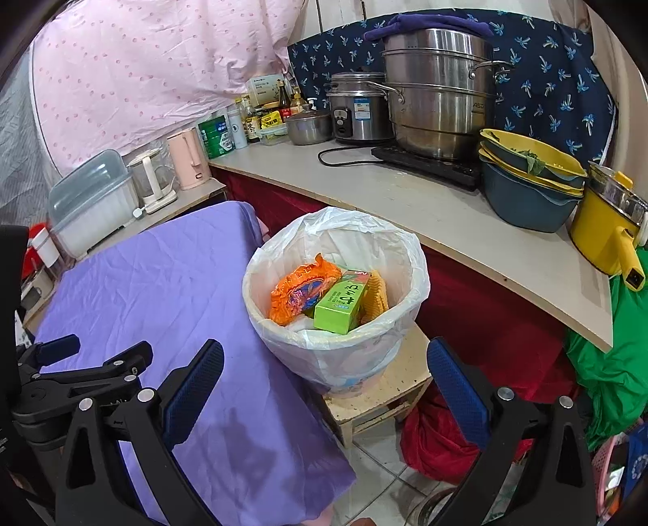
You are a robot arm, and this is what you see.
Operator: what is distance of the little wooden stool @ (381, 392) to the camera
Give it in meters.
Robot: The little wooden stool @ (381, 392) sits about 0.448m away.
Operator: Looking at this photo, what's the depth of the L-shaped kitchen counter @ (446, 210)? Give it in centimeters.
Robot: It's roughly 40.9cm from the lens.
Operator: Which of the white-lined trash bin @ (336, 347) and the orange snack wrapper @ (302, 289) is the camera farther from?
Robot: It's the orange snack wrapper.
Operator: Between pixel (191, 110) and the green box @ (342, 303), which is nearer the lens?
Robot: the green box @ (342, 303)
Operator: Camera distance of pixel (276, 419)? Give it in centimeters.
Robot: 23.1cm from the camera.
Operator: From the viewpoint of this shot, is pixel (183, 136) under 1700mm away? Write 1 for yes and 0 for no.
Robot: 1
